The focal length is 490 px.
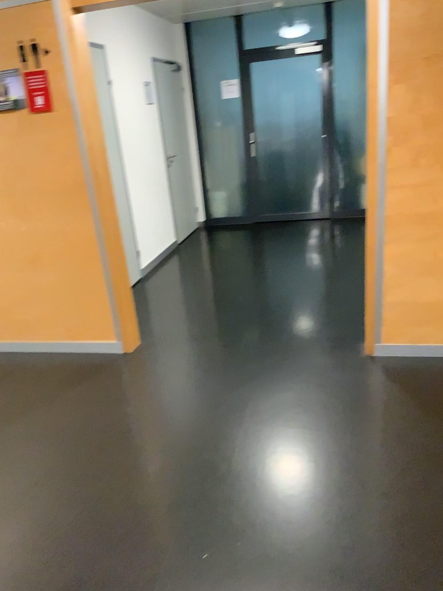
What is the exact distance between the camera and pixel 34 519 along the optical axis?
190 centimetres

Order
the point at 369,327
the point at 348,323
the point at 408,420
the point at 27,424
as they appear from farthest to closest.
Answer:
the point at 348,323
the point at 369,327
the point at 27,424
the point at 408,420

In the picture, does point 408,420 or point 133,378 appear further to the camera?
point 133,378

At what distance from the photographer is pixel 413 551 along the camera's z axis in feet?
5.26

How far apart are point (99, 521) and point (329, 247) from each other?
3745 mm

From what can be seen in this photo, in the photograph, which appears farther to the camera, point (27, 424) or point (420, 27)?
point (27, 424)

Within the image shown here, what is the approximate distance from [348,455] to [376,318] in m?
0.96

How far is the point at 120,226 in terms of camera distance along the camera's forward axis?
3023mm

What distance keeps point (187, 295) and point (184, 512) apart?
2388 mm

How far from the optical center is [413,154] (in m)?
2.46

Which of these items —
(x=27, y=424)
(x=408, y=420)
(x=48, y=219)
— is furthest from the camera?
(x=48, y=219)

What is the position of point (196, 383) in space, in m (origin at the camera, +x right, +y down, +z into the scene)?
(-0.14, 0.53, 2.76)

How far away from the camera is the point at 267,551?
5.41 ft

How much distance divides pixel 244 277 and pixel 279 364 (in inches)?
65.0

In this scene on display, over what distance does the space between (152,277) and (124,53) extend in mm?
1998

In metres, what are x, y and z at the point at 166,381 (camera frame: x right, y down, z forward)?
(-0.31, 0.53, 2.82)

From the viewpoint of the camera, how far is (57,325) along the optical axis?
3.33m

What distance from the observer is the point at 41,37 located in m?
2.69

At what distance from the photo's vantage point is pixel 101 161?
2850mm

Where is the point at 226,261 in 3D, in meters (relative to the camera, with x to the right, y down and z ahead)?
(0.06, -0.28, 4.95)

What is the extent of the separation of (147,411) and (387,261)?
1.50 metres

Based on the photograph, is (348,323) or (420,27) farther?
(348,323)

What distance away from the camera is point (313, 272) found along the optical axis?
4305mm
